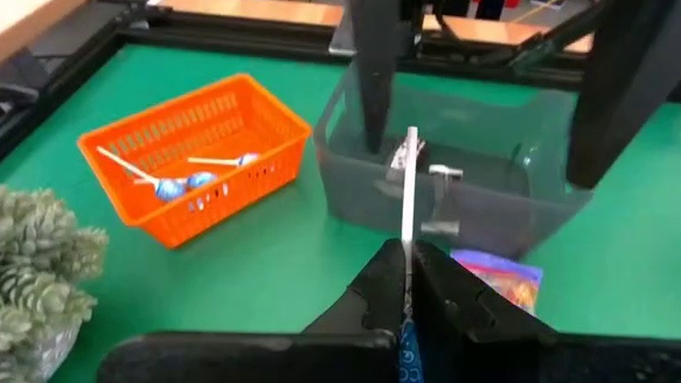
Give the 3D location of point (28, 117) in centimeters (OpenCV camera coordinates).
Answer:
(-31.6, -7.5, 39.2)

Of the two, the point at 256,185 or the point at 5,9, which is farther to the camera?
the point at 5,9

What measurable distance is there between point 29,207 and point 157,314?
107 millimetres

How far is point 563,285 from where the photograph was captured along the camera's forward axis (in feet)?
0.936

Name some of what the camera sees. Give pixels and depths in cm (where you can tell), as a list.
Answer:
- orange basket (194, 153): 37.0 cm
- white stick (410, 188)

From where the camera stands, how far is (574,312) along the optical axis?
0.271 m

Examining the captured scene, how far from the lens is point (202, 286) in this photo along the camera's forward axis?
0.285 metres

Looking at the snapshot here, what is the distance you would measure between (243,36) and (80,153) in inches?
9.92

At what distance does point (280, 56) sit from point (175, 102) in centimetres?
19.2

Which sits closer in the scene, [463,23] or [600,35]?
[600,35]

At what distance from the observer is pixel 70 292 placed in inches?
8.08

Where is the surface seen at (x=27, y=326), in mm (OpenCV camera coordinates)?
(-138, 60, 171)

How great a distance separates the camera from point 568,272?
292 mm

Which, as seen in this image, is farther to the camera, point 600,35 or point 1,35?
point 1,35

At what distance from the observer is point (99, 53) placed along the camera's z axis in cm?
47.4

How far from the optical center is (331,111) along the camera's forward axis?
1.003ft

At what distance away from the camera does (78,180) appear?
1.160ft

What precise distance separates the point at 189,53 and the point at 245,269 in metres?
0.339
